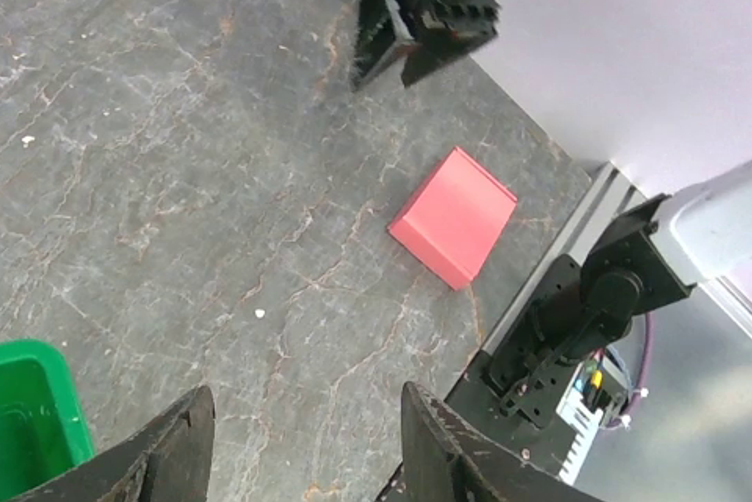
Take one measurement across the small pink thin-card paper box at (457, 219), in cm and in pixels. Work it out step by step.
Real size ≈ 8.3 cm
Edge pixels: (421, 188), (491, 248)
Size in pixels = √((491 − 421)² + (248 − 188)²) = 92 px
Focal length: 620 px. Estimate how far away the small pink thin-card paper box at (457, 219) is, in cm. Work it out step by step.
Distance from the camera = focal length × real size ÷ size in pixels = 620 × 8.3 ÷ 92 = 55.9 cm
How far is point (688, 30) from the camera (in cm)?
62.4
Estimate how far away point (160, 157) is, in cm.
46.9
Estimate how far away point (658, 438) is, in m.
0.574
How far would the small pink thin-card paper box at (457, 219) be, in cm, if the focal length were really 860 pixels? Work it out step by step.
Distance from the camera = focal length × real size ÷ size in pixels = 860 × 8.3 ÷ 92 = 77.6 cm
